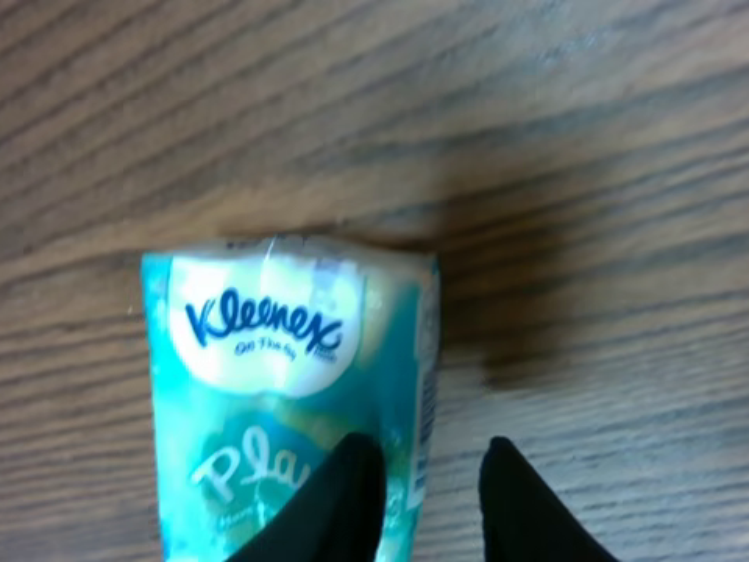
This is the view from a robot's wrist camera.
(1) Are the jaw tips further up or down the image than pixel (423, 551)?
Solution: Up
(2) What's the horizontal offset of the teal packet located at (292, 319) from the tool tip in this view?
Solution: Left by 2cm
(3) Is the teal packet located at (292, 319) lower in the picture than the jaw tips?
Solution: No
